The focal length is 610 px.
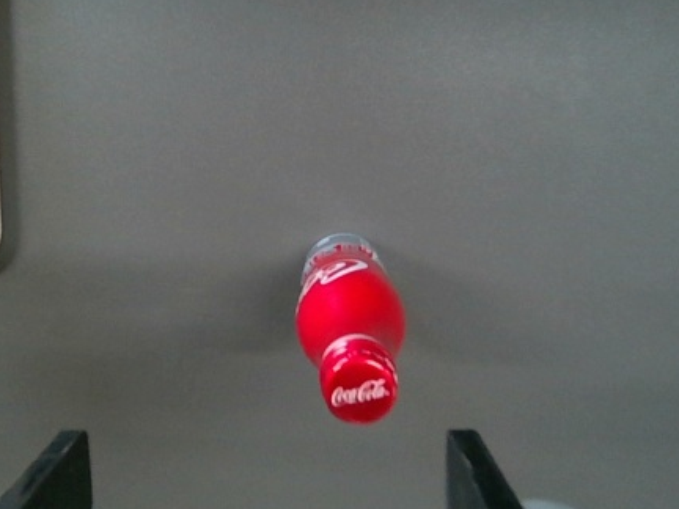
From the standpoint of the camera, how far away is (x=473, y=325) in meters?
0.40

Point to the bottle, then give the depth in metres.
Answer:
[351,322], 0.248 metres

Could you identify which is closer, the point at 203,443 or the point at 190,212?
the point at 190,212

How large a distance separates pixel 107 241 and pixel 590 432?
34.3 cm

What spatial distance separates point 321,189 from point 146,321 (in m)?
0.14

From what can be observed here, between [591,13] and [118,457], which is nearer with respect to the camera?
[591,13]

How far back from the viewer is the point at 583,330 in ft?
1.33

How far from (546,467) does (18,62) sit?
1.421 ft

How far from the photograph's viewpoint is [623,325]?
0.41 metres

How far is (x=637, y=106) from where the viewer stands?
378mm

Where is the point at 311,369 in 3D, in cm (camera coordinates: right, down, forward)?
(-1.9, 7.6, 40.3)

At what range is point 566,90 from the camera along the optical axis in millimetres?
374

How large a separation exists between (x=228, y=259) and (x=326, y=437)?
137 millimetres

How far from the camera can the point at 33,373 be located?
1.298 ft

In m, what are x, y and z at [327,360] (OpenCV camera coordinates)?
(-0.005, 0.039, 0.226)

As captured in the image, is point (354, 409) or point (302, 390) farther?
point (302, 390)

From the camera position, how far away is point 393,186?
1.251 ft

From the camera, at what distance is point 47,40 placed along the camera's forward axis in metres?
0.35
